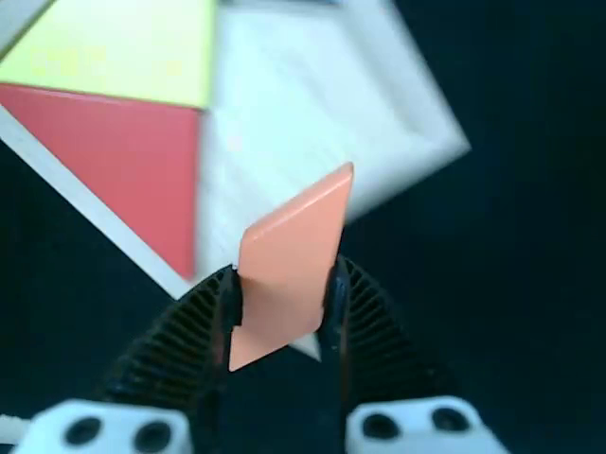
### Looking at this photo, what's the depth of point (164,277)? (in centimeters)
17.6 cm from the camera.

